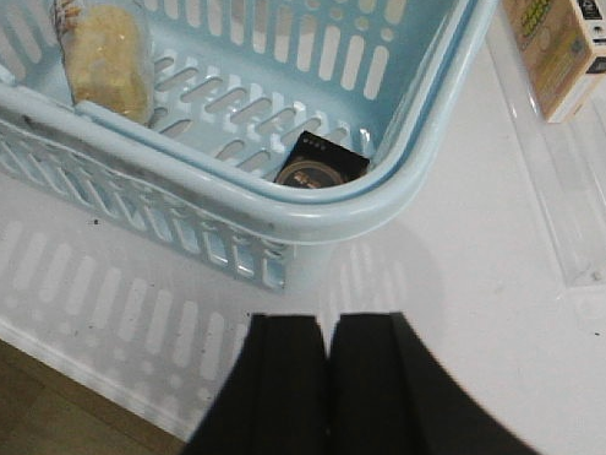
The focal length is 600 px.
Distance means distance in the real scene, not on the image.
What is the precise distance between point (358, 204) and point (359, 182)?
0.011m

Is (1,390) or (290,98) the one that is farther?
(1,390)

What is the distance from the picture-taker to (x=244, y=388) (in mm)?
92

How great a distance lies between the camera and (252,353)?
101 millimetres

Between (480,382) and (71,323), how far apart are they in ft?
0.874

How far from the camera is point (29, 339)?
0.388m

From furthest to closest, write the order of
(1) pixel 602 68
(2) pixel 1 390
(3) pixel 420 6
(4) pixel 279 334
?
1. (2) pixel 1 390
2. (1) pixel 602 68
3. (3) pixel 420 6
4. (4) pixel 279 334

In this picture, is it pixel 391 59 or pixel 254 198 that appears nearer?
pixel 254 198

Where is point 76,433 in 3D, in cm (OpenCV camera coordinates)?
(-37.0, 33.5, 102.2)

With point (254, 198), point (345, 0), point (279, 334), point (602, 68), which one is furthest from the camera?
point (602, 68)

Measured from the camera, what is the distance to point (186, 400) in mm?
380

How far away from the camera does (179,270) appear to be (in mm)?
414

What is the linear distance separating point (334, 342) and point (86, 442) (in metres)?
1.033

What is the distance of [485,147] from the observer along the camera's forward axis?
0.483 m

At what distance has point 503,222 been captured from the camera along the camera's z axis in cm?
45.3

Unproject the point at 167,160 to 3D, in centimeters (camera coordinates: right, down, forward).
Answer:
(-5.4, -2.7, 23.9)

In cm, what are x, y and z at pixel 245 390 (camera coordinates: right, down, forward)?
(-0.9, 2.4, 9.1)

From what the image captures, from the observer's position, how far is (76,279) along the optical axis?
1.335 feet

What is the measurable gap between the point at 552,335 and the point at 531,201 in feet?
0.344

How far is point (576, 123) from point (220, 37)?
0.302 meters

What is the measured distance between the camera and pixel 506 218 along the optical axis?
1.493ft

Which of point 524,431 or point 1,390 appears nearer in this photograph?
point 524,431

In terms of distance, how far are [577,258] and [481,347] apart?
10.7 centimetres
